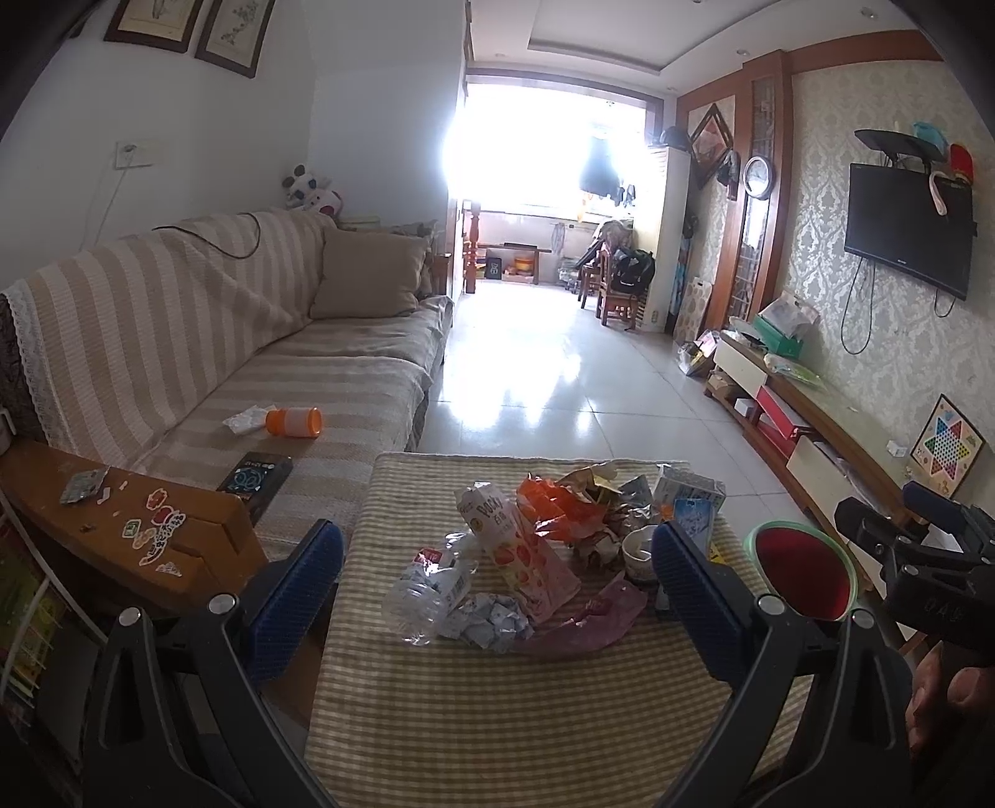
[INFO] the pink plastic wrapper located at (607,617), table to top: 3.5 cm
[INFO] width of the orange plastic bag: 10.1 cm
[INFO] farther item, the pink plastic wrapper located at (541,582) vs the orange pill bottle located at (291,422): The orange pill bottle
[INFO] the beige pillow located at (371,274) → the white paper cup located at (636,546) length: 150.8 cm
